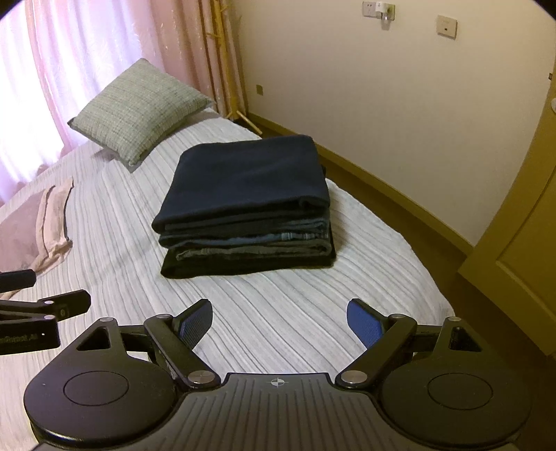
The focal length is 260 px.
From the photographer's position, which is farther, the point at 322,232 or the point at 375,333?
the point at 322,232

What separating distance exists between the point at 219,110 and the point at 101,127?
1259mm

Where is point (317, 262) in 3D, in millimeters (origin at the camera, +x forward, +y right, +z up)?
(508, 90, -42)

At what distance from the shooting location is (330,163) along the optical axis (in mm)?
1595

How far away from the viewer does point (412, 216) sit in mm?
1319

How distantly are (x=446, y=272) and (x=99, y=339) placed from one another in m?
1.392

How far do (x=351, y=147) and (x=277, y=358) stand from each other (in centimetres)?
134.3

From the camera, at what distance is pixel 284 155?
501 millimetres

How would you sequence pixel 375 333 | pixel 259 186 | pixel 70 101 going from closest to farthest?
pixel 375 333, pixel 259 186, pixel 70 101

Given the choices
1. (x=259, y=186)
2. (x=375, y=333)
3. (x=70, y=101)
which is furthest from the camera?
(x=70, y=101)

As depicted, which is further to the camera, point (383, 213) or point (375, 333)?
point (383, 213)

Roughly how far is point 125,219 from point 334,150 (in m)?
1.296

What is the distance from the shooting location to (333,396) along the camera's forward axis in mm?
48

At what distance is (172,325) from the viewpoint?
85 mm

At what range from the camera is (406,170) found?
121.2cm

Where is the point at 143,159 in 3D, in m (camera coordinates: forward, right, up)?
(0.761, -0.425, 0.270)

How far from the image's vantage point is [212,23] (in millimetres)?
1252

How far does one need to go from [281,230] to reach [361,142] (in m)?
1.142

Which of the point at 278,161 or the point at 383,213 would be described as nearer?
the point at 278,161

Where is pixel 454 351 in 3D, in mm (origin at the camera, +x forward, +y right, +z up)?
(56, 52, -32)

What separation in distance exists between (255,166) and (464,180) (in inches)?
41.37

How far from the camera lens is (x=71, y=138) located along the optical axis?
112.5cm

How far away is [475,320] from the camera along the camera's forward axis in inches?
35.98
